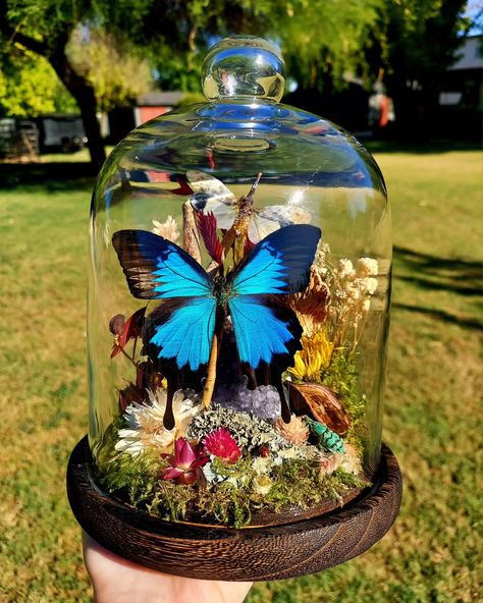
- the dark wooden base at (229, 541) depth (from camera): 0.45 m
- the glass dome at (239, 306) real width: 0.15 m
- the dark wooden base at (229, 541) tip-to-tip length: 0.15 m
